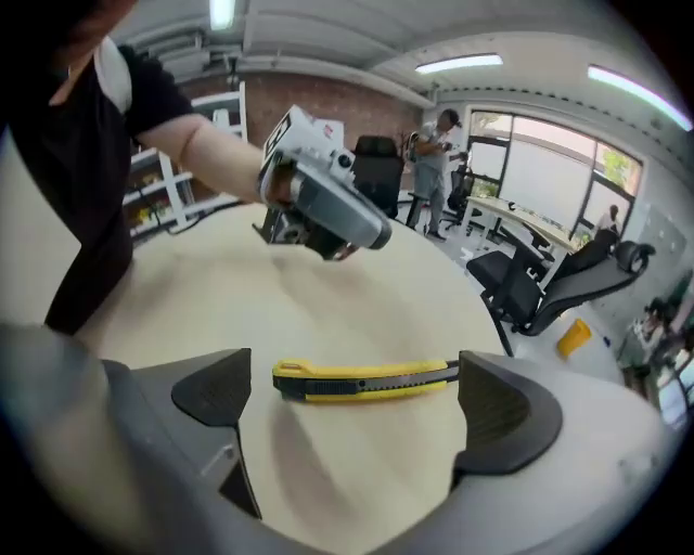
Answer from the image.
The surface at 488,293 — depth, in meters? 0.732 meters
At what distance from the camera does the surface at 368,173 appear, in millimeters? 1278 millimeters
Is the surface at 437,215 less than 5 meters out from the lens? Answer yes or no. yes
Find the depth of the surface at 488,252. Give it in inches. 81.9 inches
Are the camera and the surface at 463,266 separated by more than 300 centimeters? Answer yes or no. no
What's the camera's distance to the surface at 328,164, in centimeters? 15.4 centimeters
